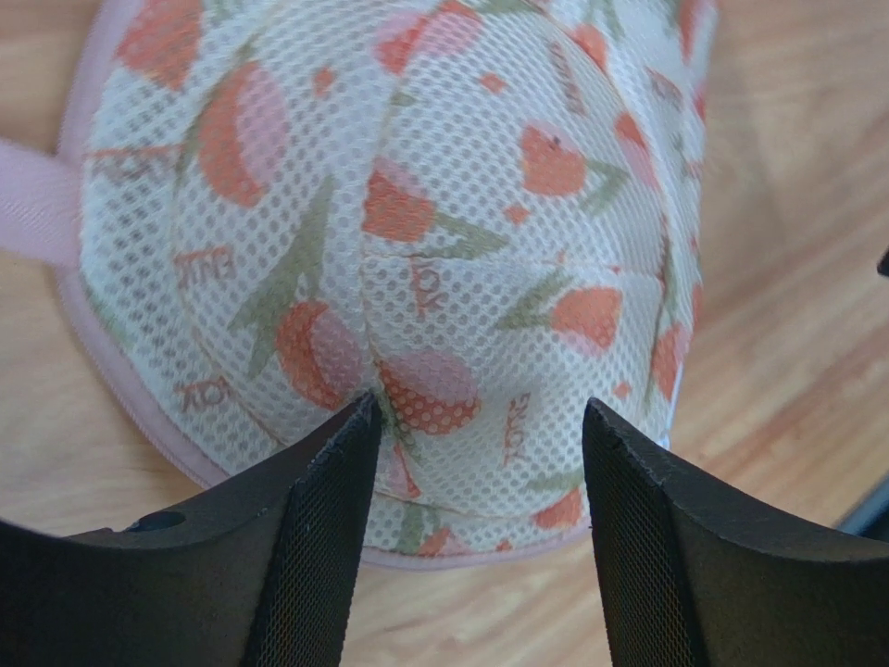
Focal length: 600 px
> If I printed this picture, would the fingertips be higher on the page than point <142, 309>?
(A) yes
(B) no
(B) no
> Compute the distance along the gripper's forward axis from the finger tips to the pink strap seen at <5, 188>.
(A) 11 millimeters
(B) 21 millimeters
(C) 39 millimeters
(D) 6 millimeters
(B) 21 millimeters
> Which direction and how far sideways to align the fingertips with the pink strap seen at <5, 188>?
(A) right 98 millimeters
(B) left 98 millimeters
(B) left 98 millimeters
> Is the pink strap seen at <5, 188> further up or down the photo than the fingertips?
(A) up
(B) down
(A) up
